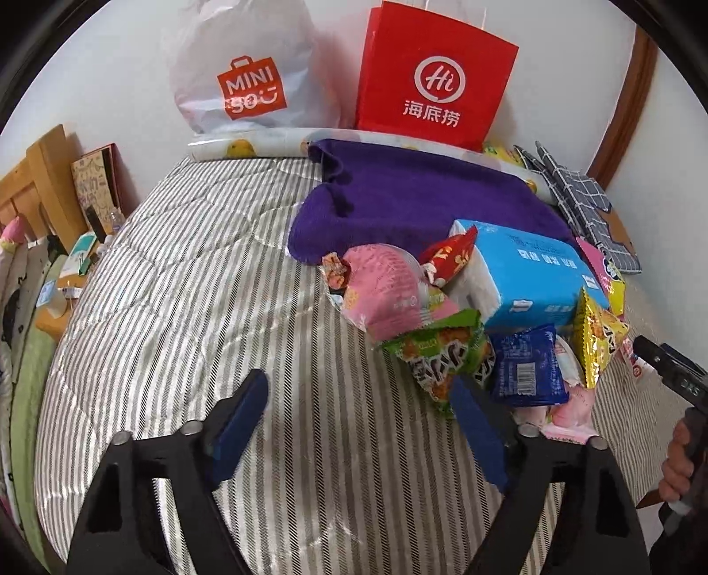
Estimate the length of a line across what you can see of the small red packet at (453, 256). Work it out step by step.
Real size ≈ 2.3 cm
Opposite edges: (441, 242), (463, 268)
Size in pixels = √((463 - 441)² + (268 - 242)²) = 34 px
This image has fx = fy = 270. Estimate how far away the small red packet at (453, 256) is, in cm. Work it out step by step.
Depth = focal length × real size / size in pixels = 270 × 2.3 / 34 = 18.3 cm
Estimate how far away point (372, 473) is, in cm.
13.0
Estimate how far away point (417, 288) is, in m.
0.153
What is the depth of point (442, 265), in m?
0.164
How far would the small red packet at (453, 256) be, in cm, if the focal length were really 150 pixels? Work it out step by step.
Depth = focal length × real size / size in pixels = 150 × 2.3 / 34 = 10.1 cm
